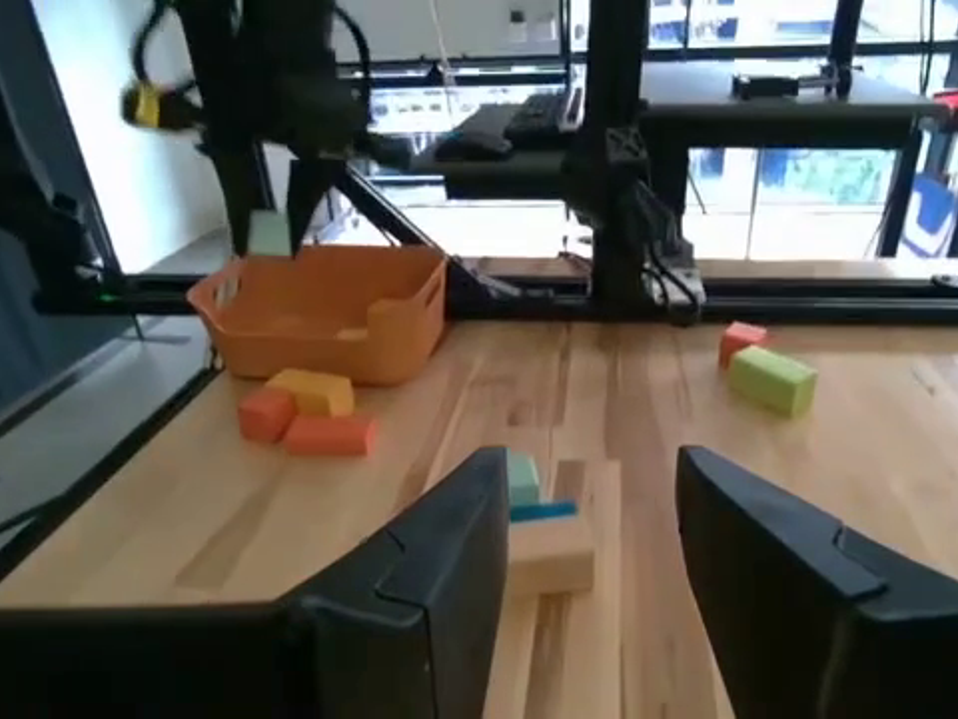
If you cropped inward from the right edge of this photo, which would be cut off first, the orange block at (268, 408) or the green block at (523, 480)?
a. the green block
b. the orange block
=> a.
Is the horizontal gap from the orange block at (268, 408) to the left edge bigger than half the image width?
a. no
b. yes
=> a.
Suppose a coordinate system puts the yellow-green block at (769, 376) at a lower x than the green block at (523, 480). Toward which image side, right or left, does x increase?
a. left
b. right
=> a.
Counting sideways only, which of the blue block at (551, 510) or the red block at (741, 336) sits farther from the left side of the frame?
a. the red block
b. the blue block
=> a.
